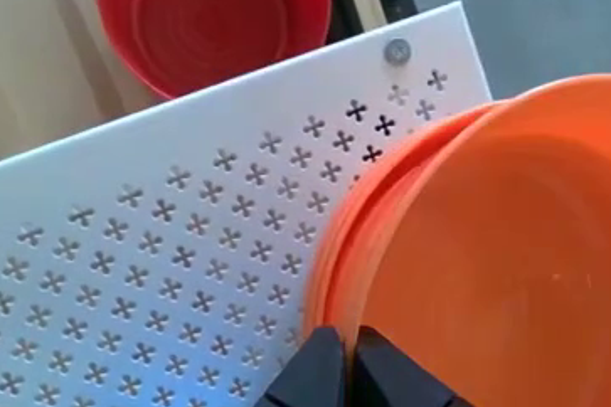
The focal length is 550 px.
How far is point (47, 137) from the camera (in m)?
0.31
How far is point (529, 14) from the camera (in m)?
1.24
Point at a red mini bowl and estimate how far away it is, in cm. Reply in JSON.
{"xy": [212, 12], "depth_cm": 32.4}
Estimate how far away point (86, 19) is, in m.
0.31
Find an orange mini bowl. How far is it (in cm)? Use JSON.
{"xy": [586, 285], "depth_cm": 16.2}
